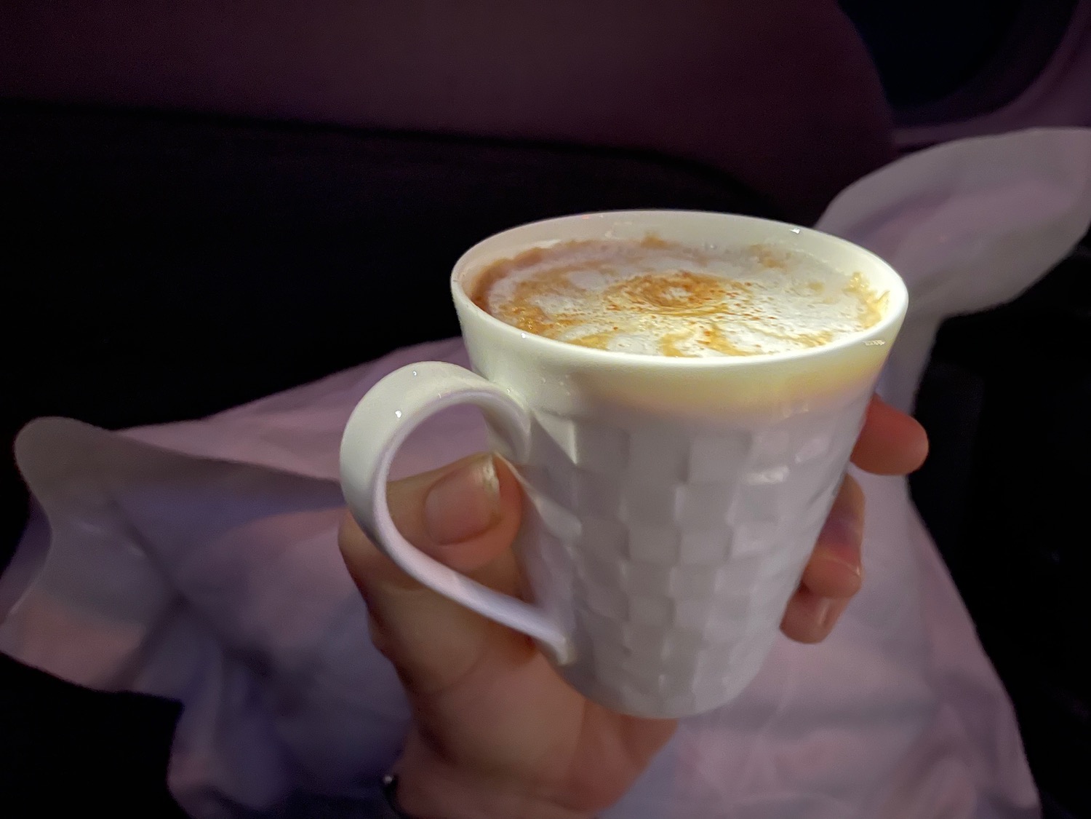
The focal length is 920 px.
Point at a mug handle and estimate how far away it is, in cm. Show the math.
Position in the image: (377, 458)
Endpoints: (388, 375), (558, 663)
Apparent span = √((558 − 388)² + (663 − 375)²) = 334 px
Physical span ≈ 5.7 cm
Depth = focal length × physical span / apparent span = 920 × 5.7 / 334 = 15.7 cm
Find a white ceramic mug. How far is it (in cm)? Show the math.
Position in the image: (641, 473)
Endpoints: (375, 543), (864, 412)
Apparent span = √((864 − 375)² + (543 − 412)²) = 506 px
Physical span ≈ 9.1 cm
Depth = focal length × physical span / apparent span = 920 × 9.1 / 506 = 16.5 cm
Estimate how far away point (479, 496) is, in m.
0.204
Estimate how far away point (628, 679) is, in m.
0.198
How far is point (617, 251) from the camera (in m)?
0.230
